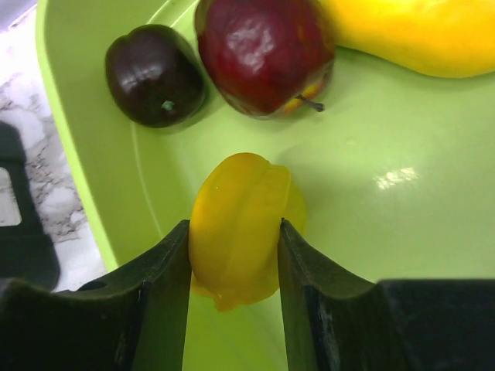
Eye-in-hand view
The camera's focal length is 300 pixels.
[request] Which side of the yellow-orange fruit located at 410,35, left or right from the camera's view, is farther from the yellow ridged fruit located at 240,209 for a hand to reach in?
[reply] right
[request] In pixel coordinates with the origin at the top-left and y increasing downward, which has the smaller y value: the yellow ridged fruit located at 240,209 or the dark red fruit located at 263,50?
[reply] the dark red fruit
[request] To push the dark red fruit located at 263,50 away from the dark purple fruit located at 155,76, should I put my hand on the right or left side of the dark red fruit located at 263,50, as seen from the camera?
[reply] left
[request] Would pulling the dark red fruit located at 263,50 toward the dark purple fruit located at 155,76 mean dragging it to the left in the image?
[reply] yes
[request] Splitting the picture with one vertical line so the yellow ridged fruit located at 240,209 and the yellow-orange fruit located at 410,35 land on different sides, which side gets the yellow ridged fruit located at 240,209: right or left?
[reply] left
